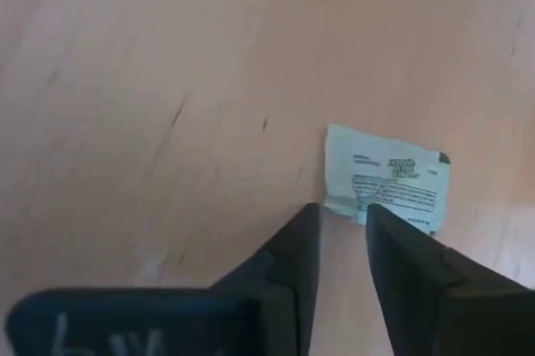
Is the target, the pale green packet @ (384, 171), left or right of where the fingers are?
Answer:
Right.
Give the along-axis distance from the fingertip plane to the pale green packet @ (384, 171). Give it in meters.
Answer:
0.014 m.
